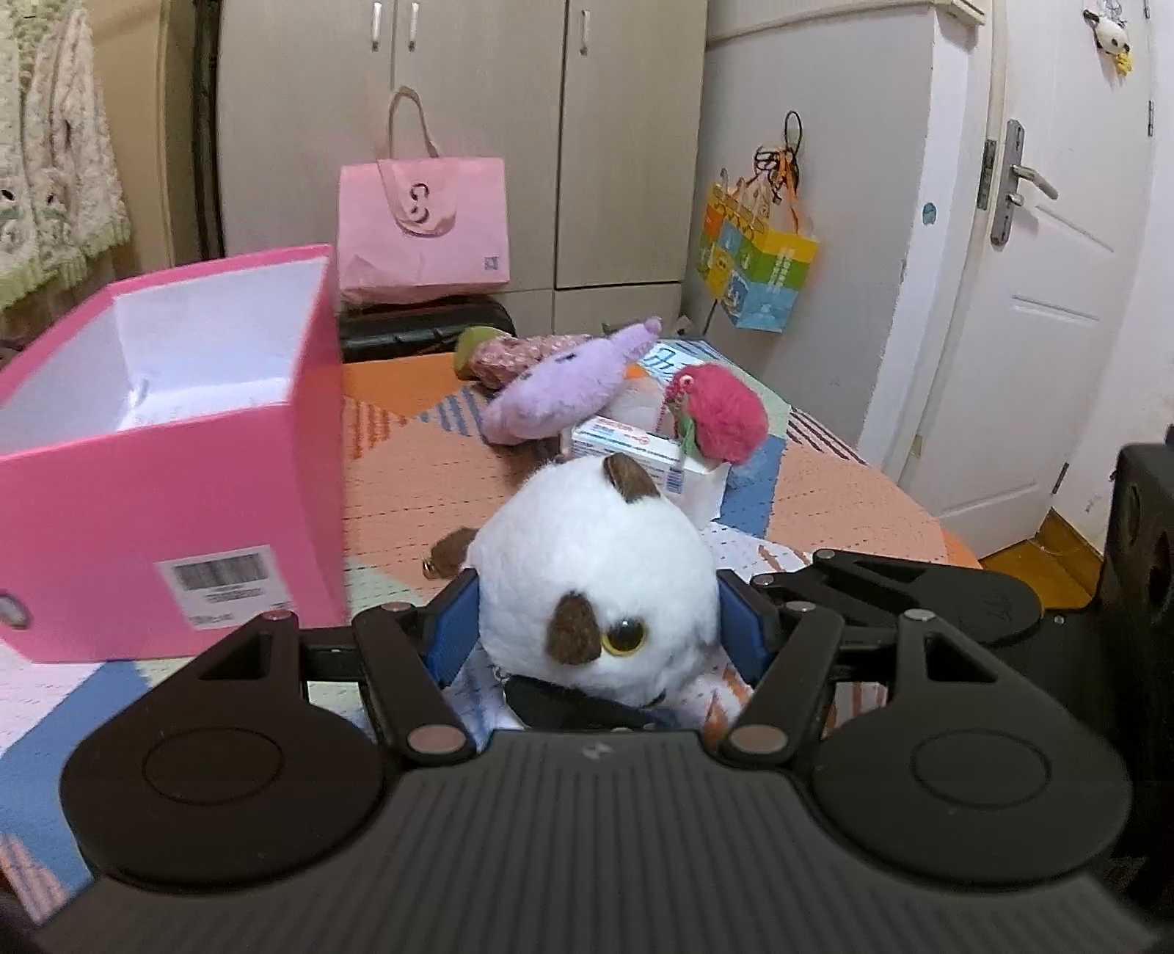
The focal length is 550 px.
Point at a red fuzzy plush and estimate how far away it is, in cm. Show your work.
Location: (727, 412)
Opposite edges: (673, 377), (756, 448)
Span in pixels = √((756 - 673)² + (448 - 377)²) = 109 px
Real span ≈ 5.7 cm
Depth = focal length × real span / span in pixels = 550 × 5.7 / 109 = 28.8 cm
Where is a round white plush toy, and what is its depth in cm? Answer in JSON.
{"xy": [596, 577], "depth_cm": 12.8}
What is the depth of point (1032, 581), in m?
1.15
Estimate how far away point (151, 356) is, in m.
0.34
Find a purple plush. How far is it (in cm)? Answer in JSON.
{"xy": [564, 389], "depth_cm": 28.1}
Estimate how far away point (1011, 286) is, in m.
0.74
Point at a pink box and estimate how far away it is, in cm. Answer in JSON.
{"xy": [221, 448], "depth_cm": 14.6}
